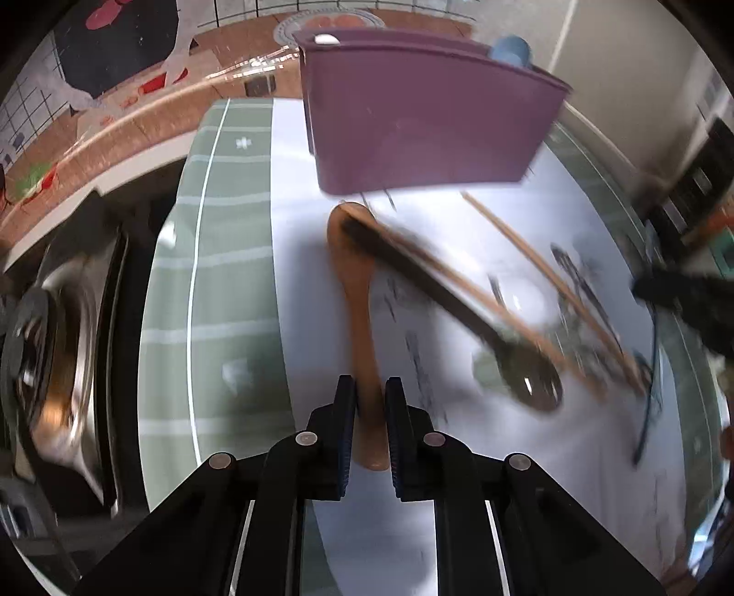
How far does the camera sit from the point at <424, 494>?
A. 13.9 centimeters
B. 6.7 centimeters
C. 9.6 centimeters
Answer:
B.
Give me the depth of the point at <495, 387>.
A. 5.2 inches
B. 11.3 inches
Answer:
A.
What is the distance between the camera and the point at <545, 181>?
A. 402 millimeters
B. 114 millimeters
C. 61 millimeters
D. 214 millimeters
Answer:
D.
